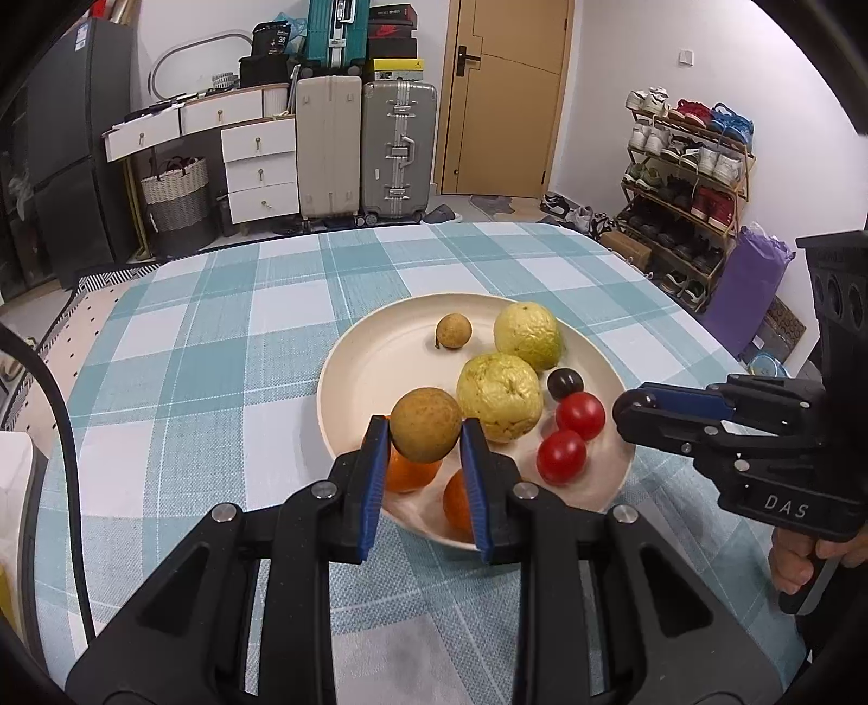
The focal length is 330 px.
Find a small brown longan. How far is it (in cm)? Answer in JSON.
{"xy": [453, 329], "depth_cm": 26.4}
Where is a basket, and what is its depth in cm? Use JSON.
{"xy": [177, 198], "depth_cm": 123.4}
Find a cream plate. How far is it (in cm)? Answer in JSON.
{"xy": [353, 358], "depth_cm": 24.2}
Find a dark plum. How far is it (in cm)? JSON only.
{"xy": [565, 383], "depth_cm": 22.7}
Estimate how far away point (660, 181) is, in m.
1.389
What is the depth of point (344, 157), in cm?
144.1
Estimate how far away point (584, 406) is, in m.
0.199
